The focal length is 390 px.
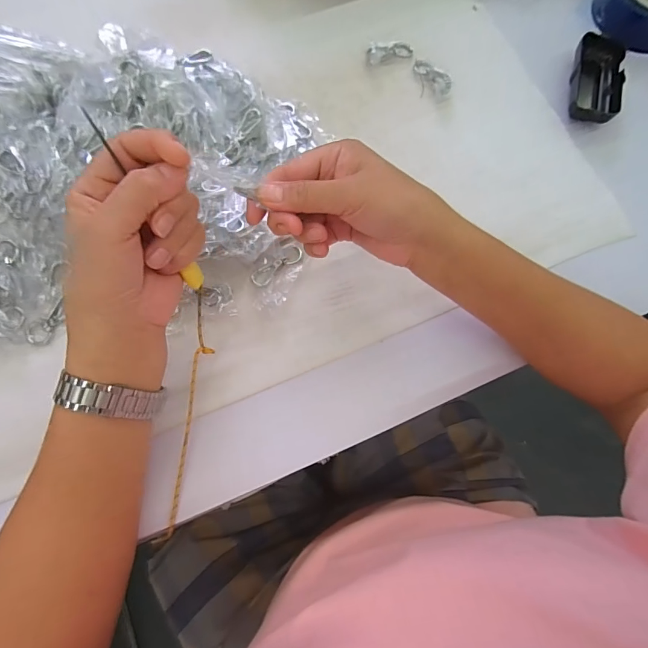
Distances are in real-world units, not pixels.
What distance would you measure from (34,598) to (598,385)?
430 mm

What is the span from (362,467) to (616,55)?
57.9 cm

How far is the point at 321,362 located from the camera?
359 millimetres

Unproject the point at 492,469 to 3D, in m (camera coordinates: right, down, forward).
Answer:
(0.208, 0.179, 0.467)

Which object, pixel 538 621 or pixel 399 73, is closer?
pixel 538 621

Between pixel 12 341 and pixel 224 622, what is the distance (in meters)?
0.350

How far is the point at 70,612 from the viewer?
0.256 metres

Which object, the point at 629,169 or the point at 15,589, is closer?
the point at 15,589

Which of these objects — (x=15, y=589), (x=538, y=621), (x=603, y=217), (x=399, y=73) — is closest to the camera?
(x=538, y=621)

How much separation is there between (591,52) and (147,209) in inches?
20.54

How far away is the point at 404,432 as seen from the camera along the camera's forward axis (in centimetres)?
49.2

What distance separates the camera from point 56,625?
0.252m

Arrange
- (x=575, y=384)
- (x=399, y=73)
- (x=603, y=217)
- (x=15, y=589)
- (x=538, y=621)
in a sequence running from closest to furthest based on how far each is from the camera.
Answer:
(x=538, y=621), (x=15, y=589), (x=575, y=384), (x=603, y=217), (x=399, y=73)

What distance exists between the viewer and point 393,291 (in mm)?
369

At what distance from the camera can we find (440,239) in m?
0.269

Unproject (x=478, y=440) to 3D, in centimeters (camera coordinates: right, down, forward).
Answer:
(19.9, 14.9, 48.8)

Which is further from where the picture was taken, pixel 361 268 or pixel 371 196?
pixel 361 268

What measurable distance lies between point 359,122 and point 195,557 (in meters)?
0.512

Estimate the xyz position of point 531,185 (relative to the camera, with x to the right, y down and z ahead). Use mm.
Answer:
(218, -145, 398)

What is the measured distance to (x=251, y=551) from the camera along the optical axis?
0.423 meters

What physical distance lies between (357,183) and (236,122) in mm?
189

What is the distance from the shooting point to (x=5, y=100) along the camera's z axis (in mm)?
372

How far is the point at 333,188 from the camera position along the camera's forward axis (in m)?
0.270
